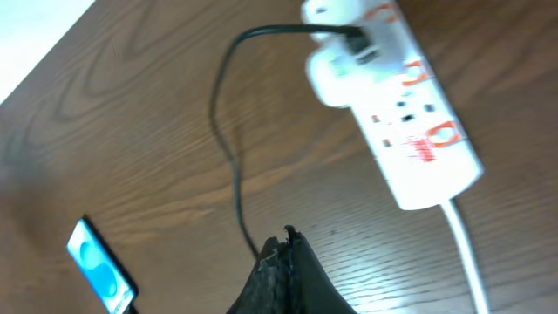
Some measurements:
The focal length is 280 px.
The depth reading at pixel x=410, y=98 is 23.3 cm.
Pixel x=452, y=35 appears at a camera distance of 23.7 cm.
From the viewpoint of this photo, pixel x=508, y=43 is 22.3 cm away.
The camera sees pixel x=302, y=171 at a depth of 29.8 cm.
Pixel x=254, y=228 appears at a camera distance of 32.7 cm.
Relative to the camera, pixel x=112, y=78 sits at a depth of 41.0 cm.
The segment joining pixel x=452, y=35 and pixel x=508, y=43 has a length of 4.0 cm.
